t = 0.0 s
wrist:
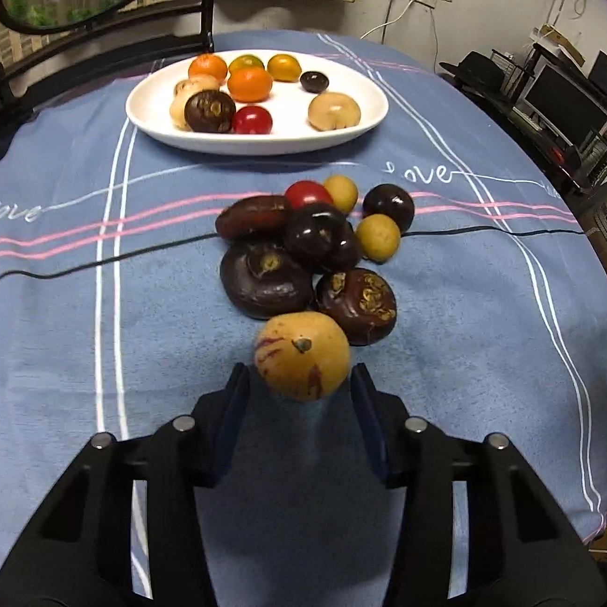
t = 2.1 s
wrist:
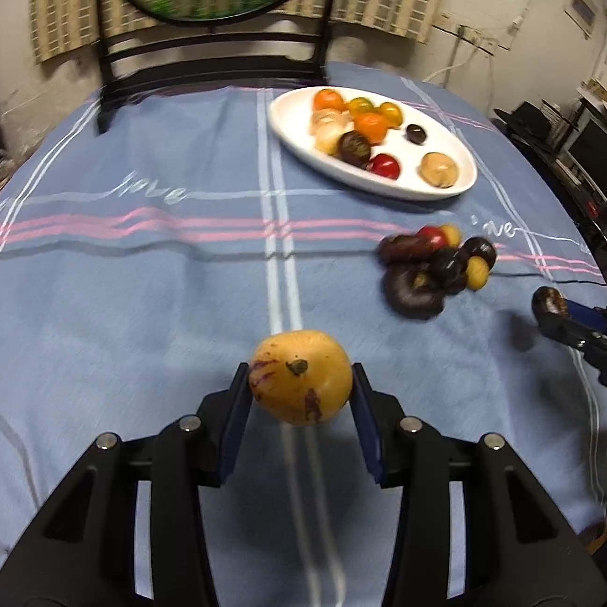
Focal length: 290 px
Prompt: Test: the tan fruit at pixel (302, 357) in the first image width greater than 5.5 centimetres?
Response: no

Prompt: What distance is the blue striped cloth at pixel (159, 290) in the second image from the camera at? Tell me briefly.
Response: Approximately 18 centimetres.

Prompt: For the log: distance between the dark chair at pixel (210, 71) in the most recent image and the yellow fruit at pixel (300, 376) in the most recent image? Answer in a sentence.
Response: It comes to 46 centimetres.

